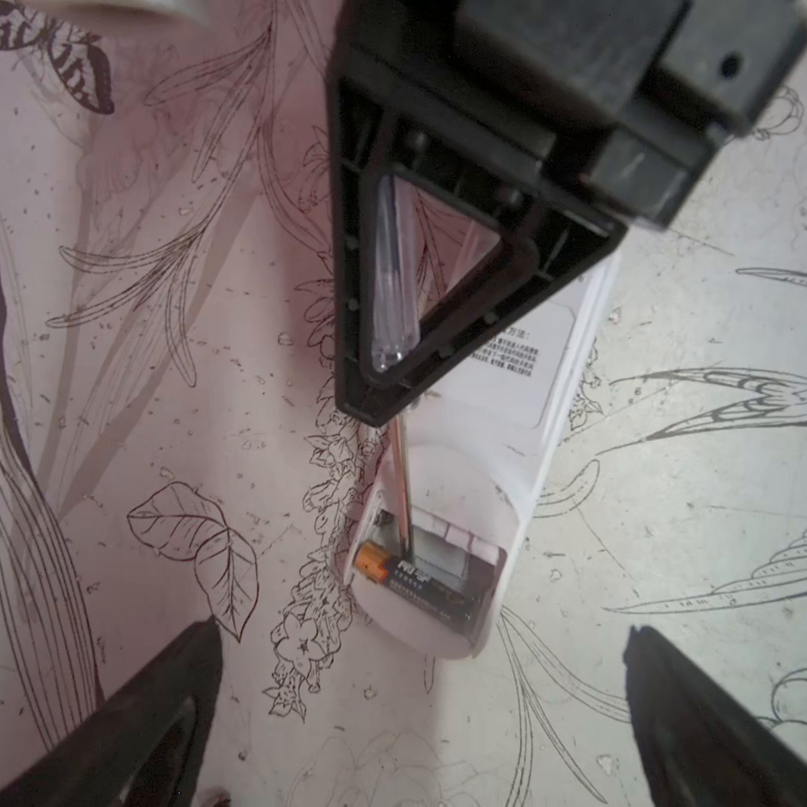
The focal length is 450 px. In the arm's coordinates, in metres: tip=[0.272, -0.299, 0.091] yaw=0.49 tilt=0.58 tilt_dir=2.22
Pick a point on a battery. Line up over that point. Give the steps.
Battery: pixel (389, 569)
Going straight down, the gripper lands at: (437, 565)
Error right in the picture ≈ -0.017 m
Error up in the picture ≈ -0.001 m
Picture right, in the arm's axes = (cos(yaw), sin(yaw)) = (cos(0.49), sin(0.49)) = (0.882, 0.471)
Picture up, in the arm's axes = (-sin(yaw), cos(yaw)) = (-0.471, 0.882)
Move = error right × picture right + error up × picture up = -0.017 × (0.882, 0.471) + (-0.001) × (-0.471, 0.882) = (-0.015, -0.009) m
Goal = tip + move = (0.272, -0.299) + (-0.015, -0.009) = (0.257, -0.308) m
Length of the move = √((-0.015)² + (-0.009)²) = 0.017 m
Lined up already (within 0.02 m)? 0.017 < 0.02, so yes
